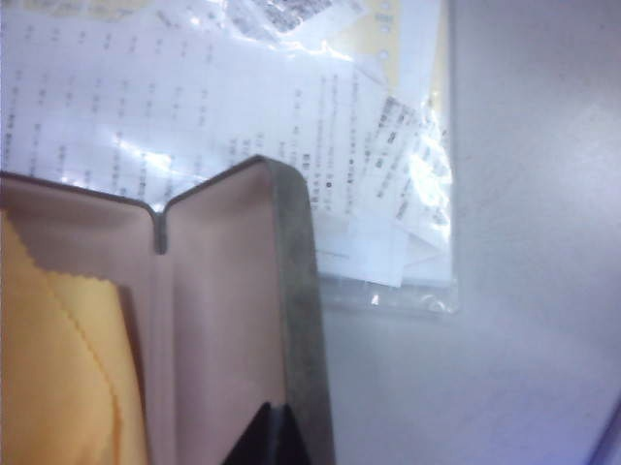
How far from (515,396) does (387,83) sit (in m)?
0.137

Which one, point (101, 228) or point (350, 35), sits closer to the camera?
point (101, 228)

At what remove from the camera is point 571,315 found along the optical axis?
0.181 metres

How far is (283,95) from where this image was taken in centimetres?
18.4

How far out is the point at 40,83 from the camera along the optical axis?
0.176 m

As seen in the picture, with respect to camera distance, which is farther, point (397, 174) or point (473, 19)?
point (473, 19)

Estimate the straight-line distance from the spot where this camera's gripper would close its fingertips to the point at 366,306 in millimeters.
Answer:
83

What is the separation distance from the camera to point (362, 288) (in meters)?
0.174

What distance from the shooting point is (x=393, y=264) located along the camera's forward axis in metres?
0.176

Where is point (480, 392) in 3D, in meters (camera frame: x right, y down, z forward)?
(0.062, 0.061, 0.170)

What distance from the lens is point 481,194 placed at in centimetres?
18.9

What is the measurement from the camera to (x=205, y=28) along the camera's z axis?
187 millimetres

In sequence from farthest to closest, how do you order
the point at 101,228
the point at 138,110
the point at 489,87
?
the point at 489,87
the point at 138,110
the point at 101,228

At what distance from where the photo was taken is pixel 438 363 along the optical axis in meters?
0.171

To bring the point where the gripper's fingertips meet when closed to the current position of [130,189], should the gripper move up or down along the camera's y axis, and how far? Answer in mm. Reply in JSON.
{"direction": "up", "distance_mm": 55}

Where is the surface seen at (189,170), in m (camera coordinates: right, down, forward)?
(-0.051, -0.025, 0.174)

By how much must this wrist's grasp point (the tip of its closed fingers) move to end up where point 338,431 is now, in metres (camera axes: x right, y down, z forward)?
(0.016, 0.034, 0.067)

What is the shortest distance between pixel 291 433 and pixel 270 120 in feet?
0.424

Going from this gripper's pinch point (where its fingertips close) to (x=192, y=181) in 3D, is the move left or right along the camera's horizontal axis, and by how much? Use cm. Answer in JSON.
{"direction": "left", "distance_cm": 4.0}

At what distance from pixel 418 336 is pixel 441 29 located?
13.8 cm

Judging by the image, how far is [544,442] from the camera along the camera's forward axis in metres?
0.168

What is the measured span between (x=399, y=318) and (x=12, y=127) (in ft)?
0.552

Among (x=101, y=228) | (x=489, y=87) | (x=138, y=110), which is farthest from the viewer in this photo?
(x=489, y=87)

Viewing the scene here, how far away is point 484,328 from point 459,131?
85 mm

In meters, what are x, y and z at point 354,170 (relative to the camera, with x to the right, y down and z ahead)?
(0.015, -0.026, 0.181)

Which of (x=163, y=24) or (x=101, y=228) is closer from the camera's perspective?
(x=101, y=228)

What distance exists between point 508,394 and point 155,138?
0.560ft
